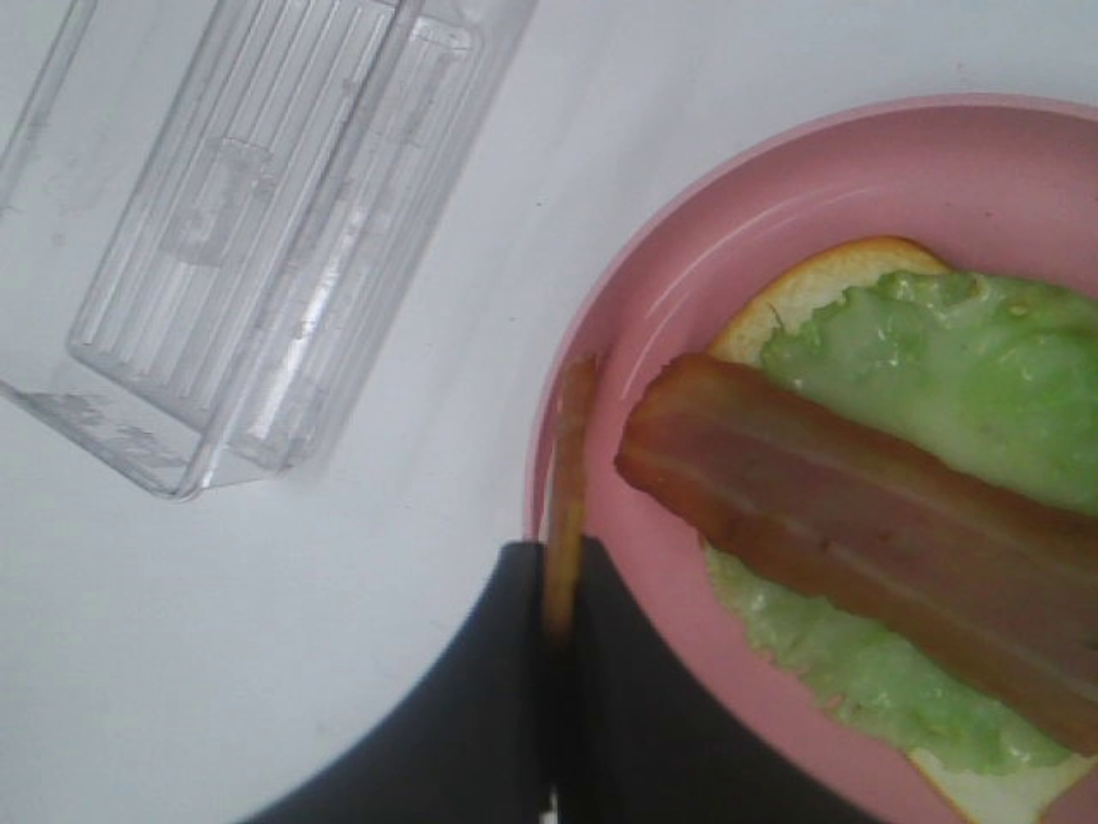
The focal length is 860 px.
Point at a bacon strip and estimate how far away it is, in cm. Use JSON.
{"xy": [829, 505], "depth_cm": 21.0}
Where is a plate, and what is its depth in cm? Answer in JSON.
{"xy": [985, 179], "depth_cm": 23.0}
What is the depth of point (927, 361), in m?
0.213
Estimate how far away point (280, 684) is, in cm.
29.1
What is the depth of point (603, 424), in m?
0.252
